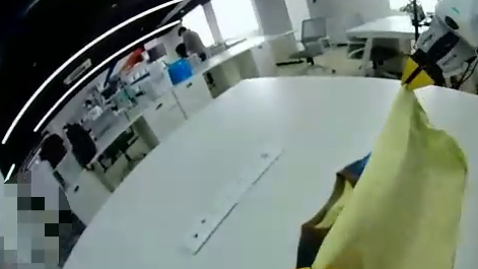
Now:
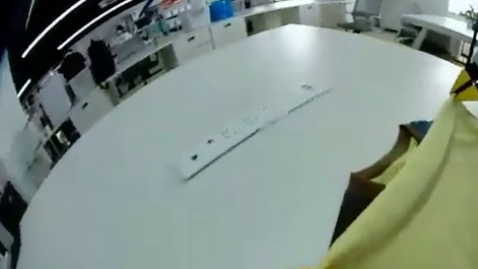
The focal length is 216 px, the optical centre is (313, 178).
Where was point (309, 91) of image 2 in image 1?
[265, 159]
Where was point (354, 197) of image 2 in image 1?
[307, 241]
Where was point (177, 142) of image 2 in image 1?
[178, 224]
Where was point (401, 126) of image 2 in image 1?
[338, 172]
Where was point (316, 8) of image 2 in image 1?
[266, 46]
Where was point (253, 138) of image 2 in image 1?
[233, 212]
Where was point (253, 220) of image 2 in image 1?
out of view
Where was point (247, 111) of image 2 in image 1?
[223, 188]
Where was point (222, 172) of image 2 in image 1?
[218, 242]
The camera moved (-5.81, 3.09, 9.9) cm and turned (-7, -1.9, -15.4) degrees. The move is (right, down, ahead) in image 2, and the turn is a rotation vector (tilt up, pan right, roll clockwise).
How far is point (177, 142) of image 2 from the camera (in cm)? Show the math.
Match in image 1: (178, 224)
Lens distortion: too large to triangulate
Depth ≈ 28.9 cm
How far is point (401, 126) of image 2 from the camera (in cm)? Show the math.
Match in image 1: (338, 172)
Lens distortion: too large to triangulate
Depth ≈ 27.7 cm
